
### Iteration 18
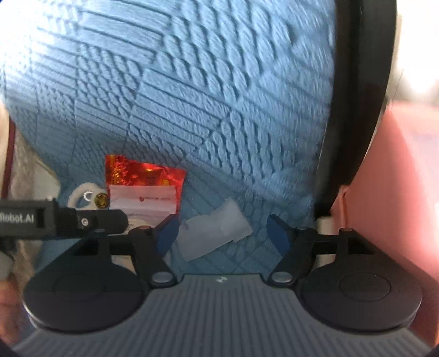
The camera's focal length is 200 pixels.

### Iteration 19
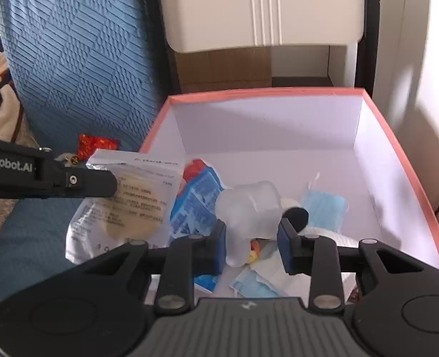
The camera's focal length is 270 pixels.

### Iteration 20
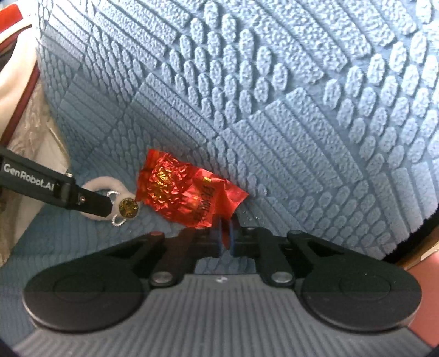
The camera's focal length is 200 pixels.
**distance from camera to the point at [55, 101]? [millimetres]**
The camera is 144 mm from the point at [55, 101].

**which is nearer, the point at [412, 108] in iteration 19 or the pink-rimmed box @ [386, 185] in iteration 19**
The pink-rimmed box @ [386, 185] in iteration 19 is in front.

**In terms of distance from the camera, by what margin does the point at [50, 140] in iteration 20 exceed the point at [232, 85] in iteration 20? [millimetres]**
77 mm, approximately.

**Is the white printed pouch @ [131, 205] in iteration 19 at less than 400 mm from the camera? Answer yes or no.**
yes

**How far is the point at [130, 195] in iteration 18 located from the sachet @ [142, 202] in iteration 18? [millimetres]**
I get 16 mm.

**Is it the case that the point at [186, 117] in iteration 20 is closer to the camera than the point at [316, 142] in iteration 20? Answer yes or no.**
no

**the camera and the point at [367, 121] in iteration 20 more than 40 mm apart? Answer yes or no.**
yes

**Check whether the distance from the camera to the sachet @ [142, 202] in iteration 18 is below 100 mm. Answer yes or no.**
no

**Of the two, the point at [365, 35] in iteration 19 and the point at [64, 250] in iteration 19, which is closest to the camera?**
The point at [365, 35] in iteration 19 is nearer the lens.

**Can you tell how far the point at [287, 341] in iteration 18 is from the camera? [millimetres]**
Somewhere near 33 mm.

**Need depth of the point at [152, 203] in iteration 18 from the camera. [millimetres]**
Depth: 186 mm.

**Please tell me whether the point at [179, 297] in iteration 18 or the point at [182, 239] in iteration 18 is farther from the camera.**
The point at [182, 239] in iteration 18 is more distant.

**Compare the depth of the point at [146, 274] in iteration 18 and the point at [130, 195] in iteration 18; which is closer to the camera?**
The point at [146, 274] in iteration 18 is closer to the camera.

